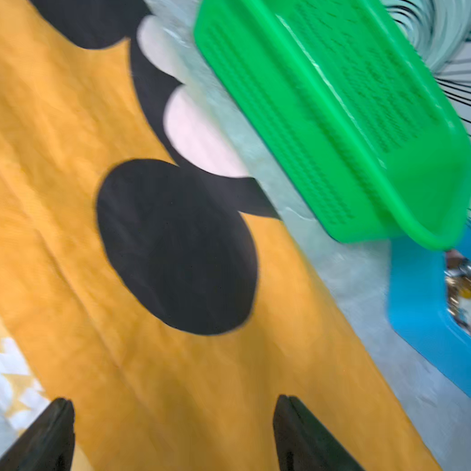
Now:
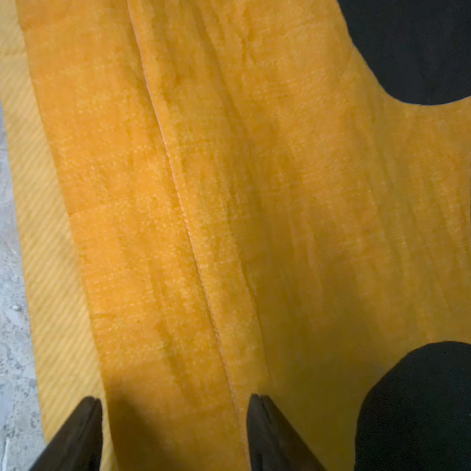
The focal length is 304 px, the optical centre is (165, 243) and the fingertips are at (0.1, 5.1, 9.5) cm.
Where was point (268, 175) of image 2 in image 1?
[14, 93]
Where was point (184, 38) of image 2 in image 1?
out of view
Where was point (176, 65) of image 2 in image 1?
out of view
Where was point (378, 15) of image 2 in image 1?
[55, 3]
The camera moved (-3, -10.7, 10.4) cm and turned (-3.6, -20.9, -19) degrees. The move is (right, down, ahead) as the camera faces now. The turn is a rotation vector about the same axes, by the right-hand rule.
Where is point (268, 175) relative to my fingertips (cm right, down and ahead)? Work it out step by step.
Match in image 1: (14, 93)
Lens distortion: small, but non-square pixels can throw off triangulation
Depth by eye ≈ 12.2 cm
Right of the camera = (x − centre x) × depth / focal length = (268 − 165) × 12.2 / 304 = 4.1 cm
Down from the camera = (y − centre y) × depth / focal length = (175 − 243) × 12.2 / 304 = -2.7 cm
Offset = (right, down, depth) − fingertips = (4.1, -2.7, 12.2) − (0.1, 5.1, 9.5) = (4.0, -7.8, 2.7) cm
Would closing now pinch that exact spot? no
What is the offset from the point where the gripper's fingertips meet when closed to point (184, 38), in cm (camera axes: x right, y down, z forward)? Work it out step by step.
Match in image 1: out of view, so can't triangulate
Depth by eye ≈ 11.9 cm
Right of the camera ≈ 0.7 cm
Down from the camera ≈ -7.5 cm
Offset = (right, down, depth) − fingertips = (0.7, -7.5, 11.9) − (0.1, 5.1, 9.5) = (0.6, -12.6, 2.4) cm
Would closing now pinch that exact spot? no
